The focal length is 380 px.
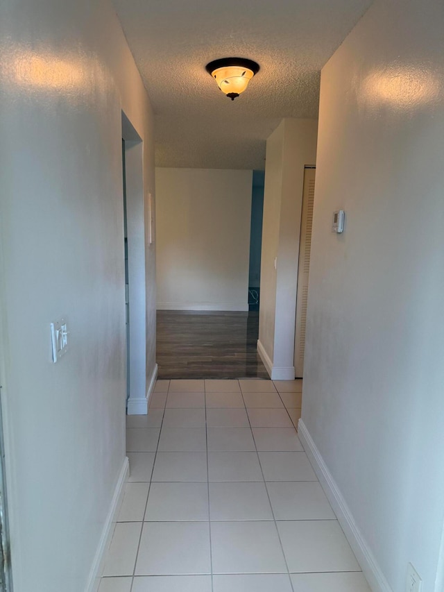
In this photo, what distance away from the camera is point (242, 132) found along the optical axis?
3.84m

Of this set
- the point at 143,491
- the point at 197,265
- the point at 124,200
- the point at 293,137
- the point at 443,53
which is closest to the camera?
the point at 443,53

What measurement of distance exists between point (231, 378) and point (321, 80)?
8.66 feet

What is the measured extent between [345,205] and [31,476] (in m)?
1.74

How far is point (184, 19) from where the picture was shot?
5.90 ft

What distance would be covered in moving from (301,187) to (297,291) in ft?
3.18

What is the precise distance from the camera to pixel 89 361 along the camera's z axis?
4.66ft

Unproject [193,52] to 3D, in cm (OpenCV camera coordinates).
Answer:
(-16, -135, 212)

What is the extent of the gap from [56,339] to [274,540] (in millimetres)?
1415

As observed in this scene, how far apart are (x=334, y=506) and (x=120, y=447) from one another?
1.15 meters

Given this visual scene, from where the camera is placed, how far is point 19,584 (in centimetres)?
86

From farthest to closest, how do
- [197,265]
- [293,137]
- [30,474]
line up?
[197,265] > [293,137] > [30,474]

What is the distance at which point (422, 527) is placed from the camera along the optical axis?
1.21m

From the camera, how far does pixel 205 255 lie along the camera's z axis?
263 inches

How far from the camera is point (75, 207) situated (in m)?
1.22

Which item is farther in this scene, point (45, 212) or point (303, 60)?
point (303, 60)

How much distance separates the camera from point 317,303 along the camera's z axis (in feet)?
7.78

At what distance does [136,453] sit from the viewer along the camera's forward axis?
95.9 inches

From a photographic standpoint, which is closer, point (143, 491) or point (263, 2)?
point (263, 2)

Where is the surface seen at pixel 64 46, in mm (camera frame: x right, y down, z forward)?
(-458, -726, 1113)

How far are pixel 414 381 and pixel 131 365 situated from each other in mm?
2130

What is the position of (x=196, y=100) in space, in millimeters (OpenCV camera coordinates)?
(-191, -1471, 2881)
